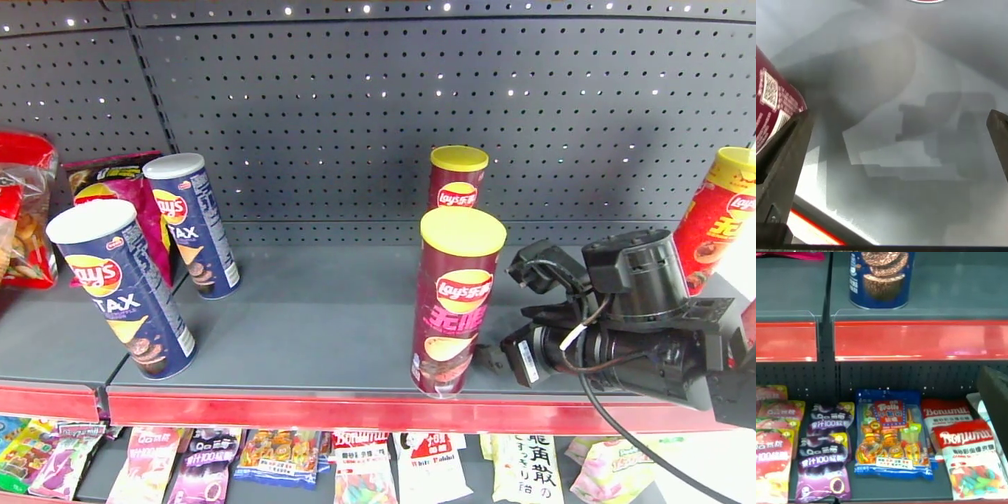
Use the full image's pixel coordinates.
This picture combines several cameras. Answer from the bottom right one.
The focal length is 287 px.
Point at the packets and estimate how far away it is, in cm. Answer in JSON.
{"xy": [892, 440], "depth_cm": 62.9}
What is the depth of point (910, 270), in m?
0.27
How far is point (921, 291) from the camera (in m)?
0.32
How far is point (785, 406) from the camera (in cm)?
71.8
